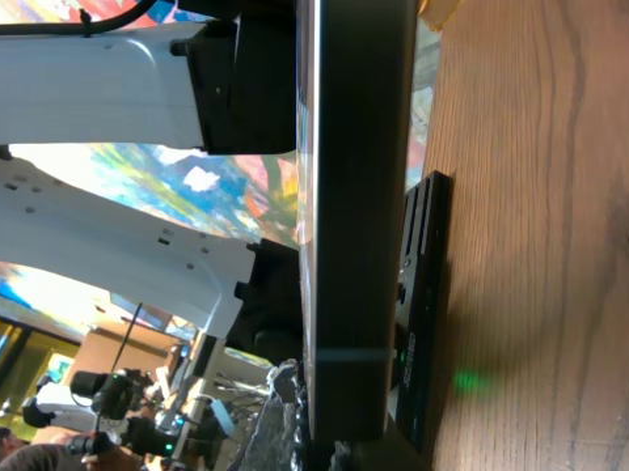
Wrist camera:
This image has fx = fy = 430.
1. What's the depth of pixel 579,119 in this frame, in cm?
31.1 centimetres
2. Estimate how far from the lens pixel 600,223 is. [cm]
26.0 centimetres
3. What's the length of the vector from pixel 206,189 to pixel 543,200, in cm?
115.2 centimetres
4. Does pixel 58,351 fall at a range of less than 630 centimetres from the camera?
yes
5. Distance between pixel 269,131 and pixel 579,119 please
[cm]
23.6 centimetres
6. Tell me the distance between pixel 600,223 and pixel 58,351. [cm]
472.6 centimetres
7. Which of pixel 543,200 and pixel 206,189 is at the greater distance from the camera?
pixel 206,189
